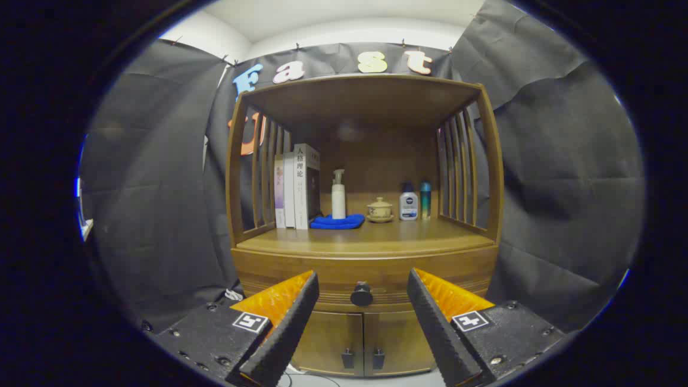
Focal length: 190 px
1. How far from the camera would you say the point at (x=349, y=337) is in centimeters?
29.6 centimeters
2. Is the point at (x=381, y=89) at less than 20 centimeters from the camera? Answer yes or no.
no
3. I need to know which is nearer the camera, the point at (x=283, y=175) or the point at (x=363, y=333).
the point at (x=363, y=333)
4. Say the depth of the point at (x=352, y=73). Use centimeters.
102.6 centimeters
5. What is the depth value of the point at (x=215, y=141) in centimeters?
96.2 centimeters
